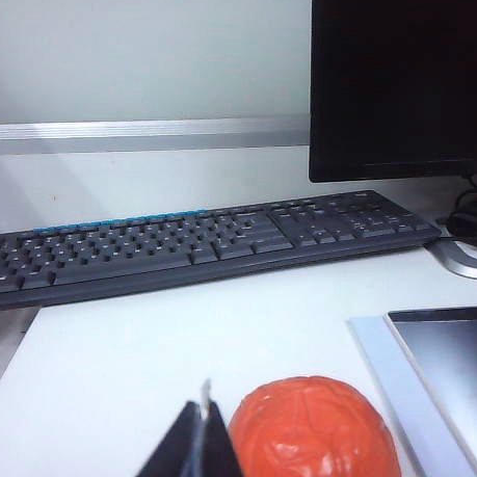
With the camera's rightward direction counted as positive, is the sideways correction the gripper needs to line up with the monitor positive or negative?
Options: negative | positive

positive

Rotate this image 180 degrees: would the orange at (316, 430) then appear higher than the monitor?
Options: no | yes

yes

With one ping from a sonar on the camera, would it pick up the echo off the monitor after the one off the orange at (316, 430)?
Options: yes | no

yes

If the orange at (316, 430) stays put and the monitor is nudged so they separate, which way is the monitor nudged, left or right, as the camera sees it?
Options: right | left

right

If the camera fired its flash, would the orange at (316, 430) catch less of that light than the monitor?
Options: no | yes

no

